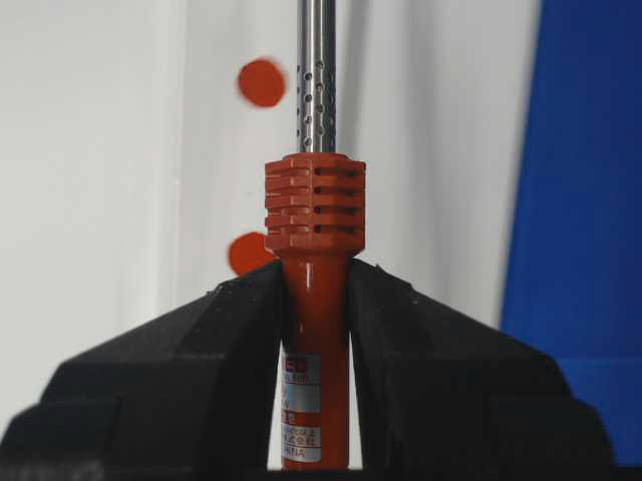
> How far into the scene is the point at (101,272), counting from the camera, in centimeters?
24.6 centimeters
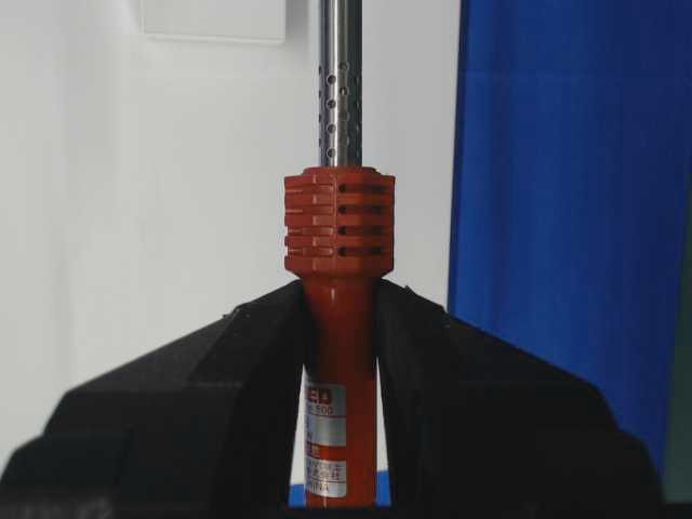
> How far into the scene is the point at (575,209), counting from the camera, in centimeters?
37.6 centimeters
